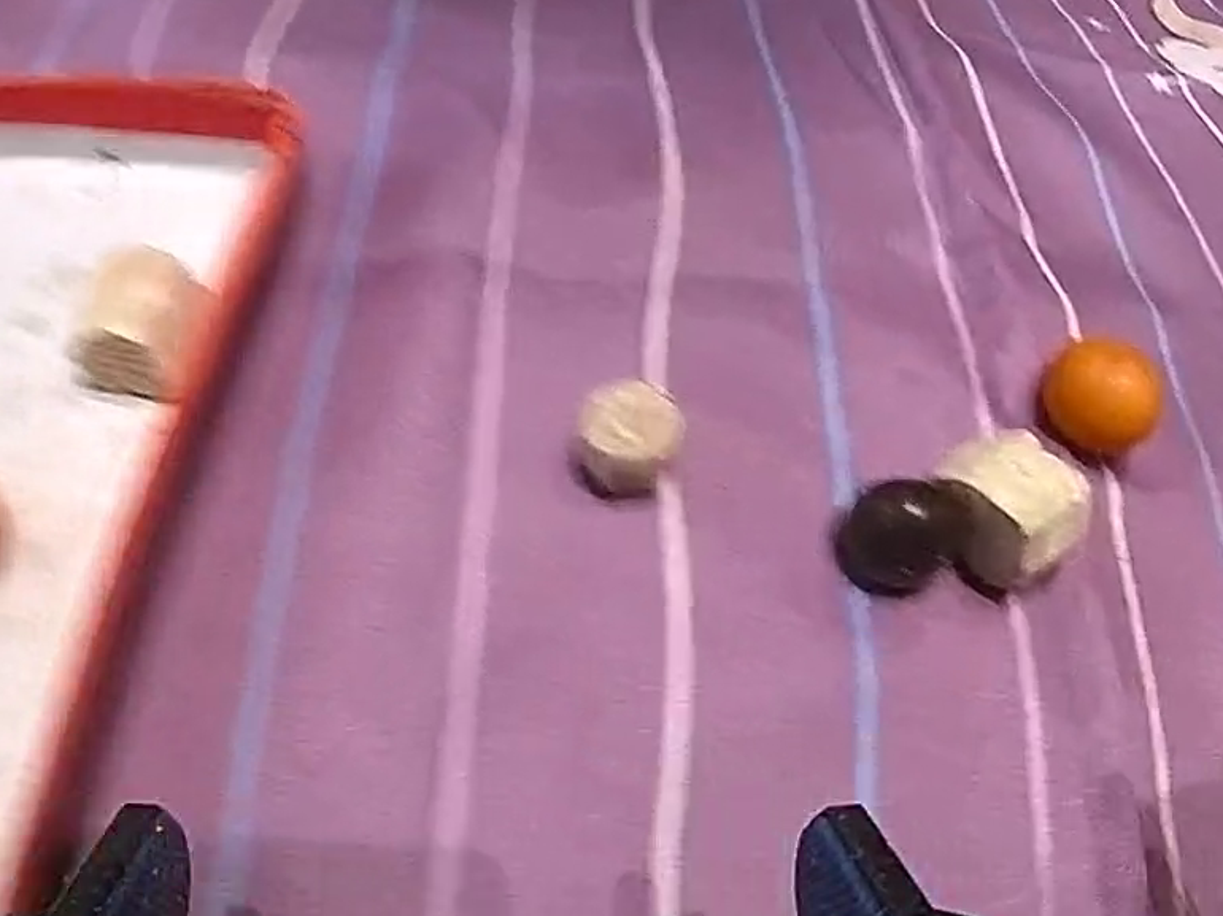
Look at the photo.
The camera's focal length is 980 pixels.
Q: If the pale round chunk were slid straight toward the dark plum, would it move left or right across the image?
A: right
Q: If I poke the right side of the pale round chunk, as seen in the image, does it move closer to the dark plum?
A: no
